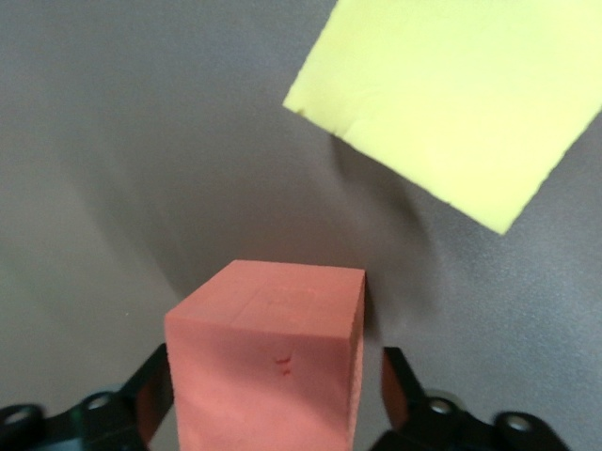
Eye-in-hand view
Q: is the yellow block at pixel (468,96) on the right or left of the robot hand in this shot?
(A) right
(B) left
A: A
Q: In terms of the image's left and right, which way does the yellow block at pixel (468,96) go to reach the red block at pixel (266,345)?
(A) right
(B) left
A: B
Q: Up or down: where is the red block at pixel (266,345) in the image relative to the yellow block at pixel (468,96)?
(A) down
(B) up
A: A
